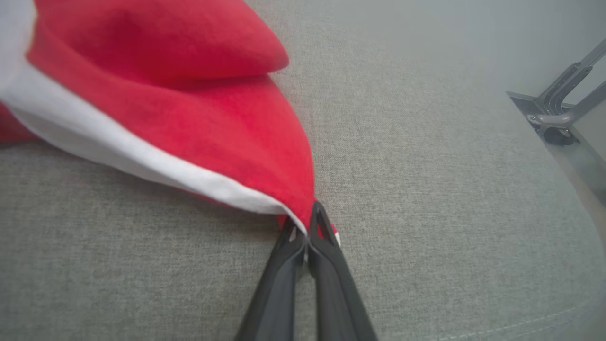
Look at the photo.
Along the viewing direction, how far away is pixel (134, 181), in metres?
Roughly 0.104 m from the viewpoint.
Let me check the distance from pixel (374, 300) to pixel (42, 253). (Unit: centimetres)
Best guess: 13.4 cm.
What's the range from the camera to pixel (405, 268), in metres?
The depth is 0.108 m.
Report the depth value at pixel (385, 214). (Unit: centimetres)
11.8 cm.
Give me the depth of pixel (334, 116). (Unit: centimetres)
14.2 cm or so.
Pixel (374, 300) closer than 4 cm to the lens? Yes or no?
no
